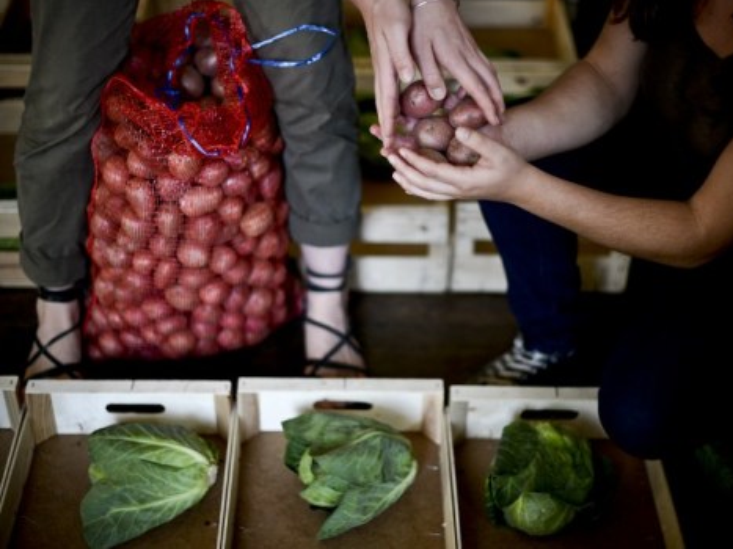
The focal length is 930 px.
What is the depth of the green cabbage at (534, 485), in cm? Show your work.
Opposite edges: (540, 421), (540, 536)
True size ≈ 20.4 cm
Size in pixels = 536 − 421 = 115 px
Distance = focal length × true size ÷ size in pixels = 930 × 20.4 ÷ 115 = 165.0 cm
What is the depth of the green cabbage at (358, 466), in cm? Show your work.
Opposite edges: (314, 408), (364, 524)
True size ≈ 22.2 cm
Size in pixels = √((364 − 314)² + (524 − 408)²) = 126 px
Distance = focal length × true size ÷ size in pixels = 930 × 22.2 ÷ 126 = 163.9 cm
